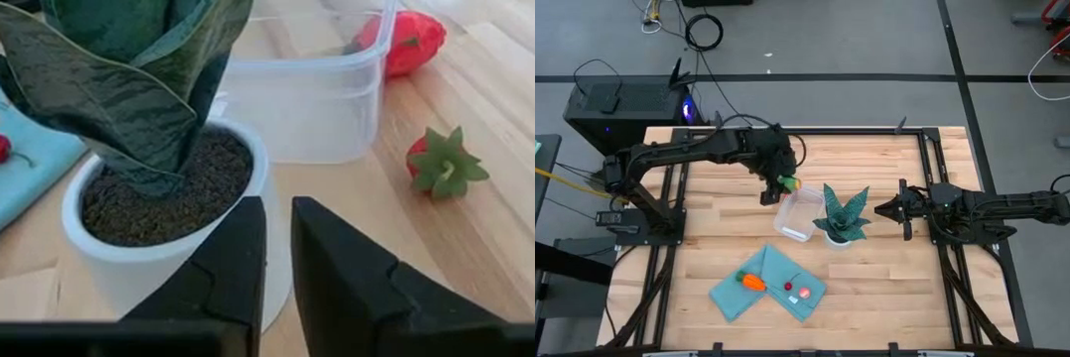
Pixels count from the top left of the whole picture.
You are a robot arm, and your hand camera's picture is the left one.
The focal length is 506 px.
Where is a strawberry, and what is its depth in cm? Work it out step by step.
Position in the image: (450, 163)
Edges: (424, 136), (460, 197)
Size in pixels = √((460 − 424)² + (197 − 136)²) = 71 px
True size ≈ 3.9 cm
Depth = focal length × true size / size in pixels = 506 × 3.9 / 71 = 27.8 cm
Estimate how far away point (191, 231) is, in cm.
20.8
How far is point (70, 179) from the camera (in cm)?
37.1
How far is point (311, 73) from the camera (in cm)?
28.0
